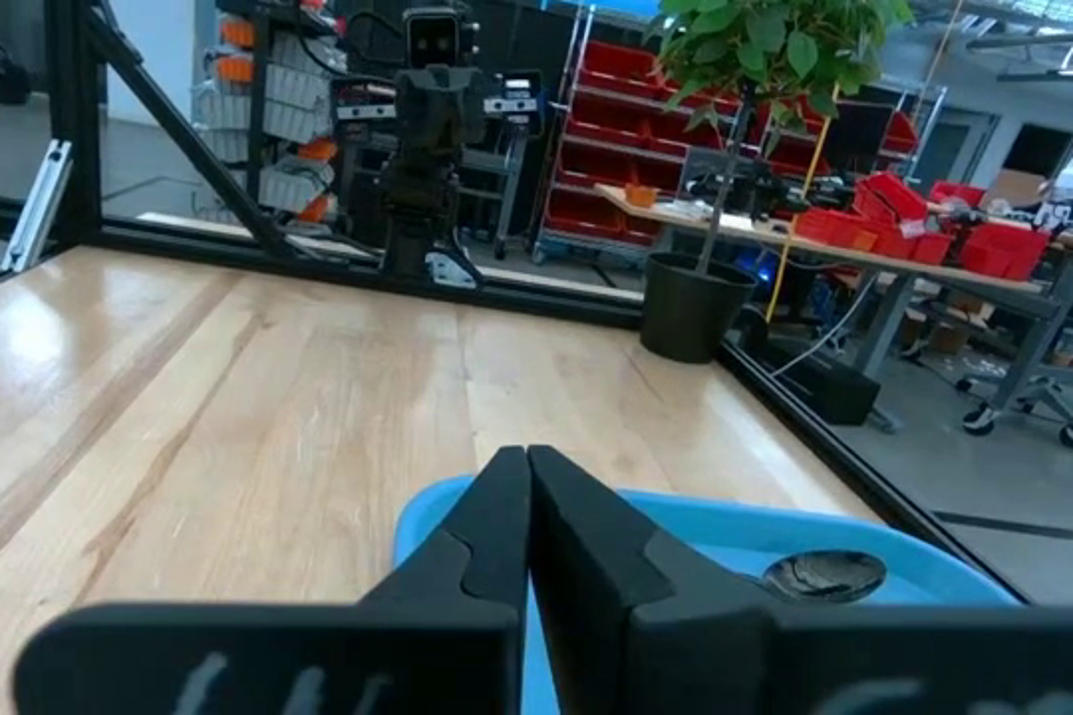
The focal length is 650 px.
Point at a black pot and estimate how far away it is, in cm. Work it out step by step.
Position in the image: (692, 300)
Edge pixels: (678, 361), (700, 274)
Span in the image = √((700 - 678)² + (361 - 274)²) = 90 px
True span ≈ 9.3 cm
Distance from the camera = focal length · true span / span in the image = 650 · 9.3 / 90 = 67.2 cm
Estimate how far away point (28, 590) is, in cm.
26.6
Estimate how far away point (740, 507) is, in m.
0.390
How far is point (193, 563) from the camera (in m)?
0.298
